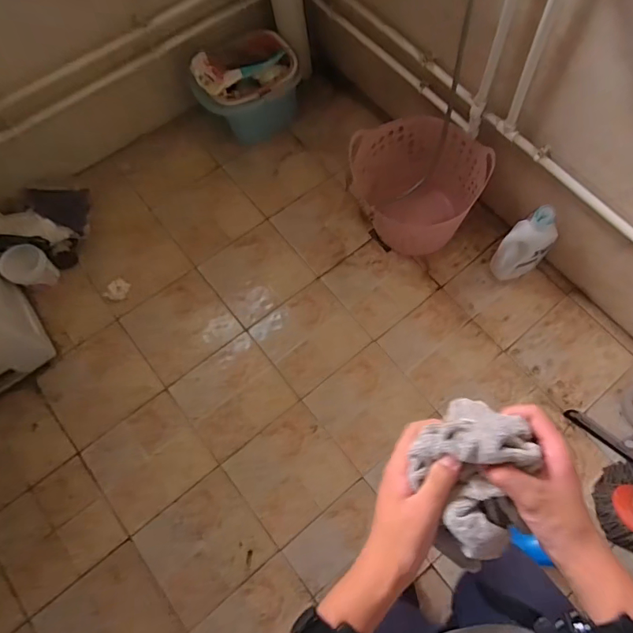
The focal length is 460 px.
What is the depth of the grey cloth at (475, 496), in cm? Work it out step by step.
Edge pixels: (471, 399), (471, 570)
Actual span ≈ 14.3 cm
Span in pixels = 570 - 399 = 171 px
Distance = focal length × actual span / span in pixels = 460 × 14.3 / 171 = 38.5 cm
